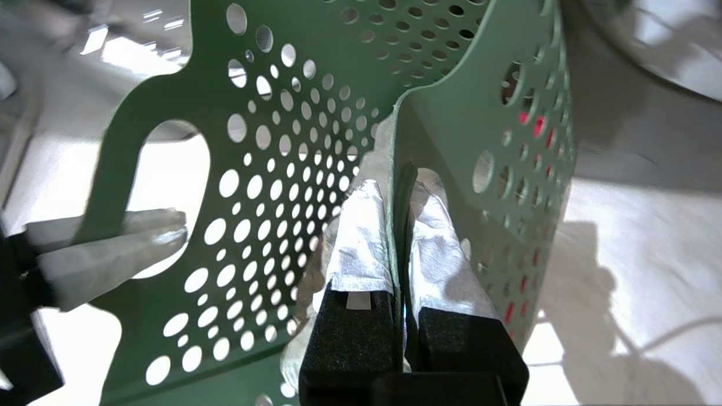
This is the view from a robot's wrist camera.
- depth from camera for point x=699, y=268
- 628 mm
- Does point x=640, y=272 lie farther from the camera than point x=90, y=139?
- no
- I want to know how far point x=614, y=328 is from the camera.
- 621 mm
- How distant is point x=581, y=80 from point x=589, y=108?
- 61 mm
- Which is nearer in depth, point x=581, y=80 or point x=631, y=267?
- point x=581, y=80
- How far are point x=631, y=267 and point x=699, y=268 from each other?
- 96 mm
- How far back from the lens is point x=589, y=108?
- 454 mm
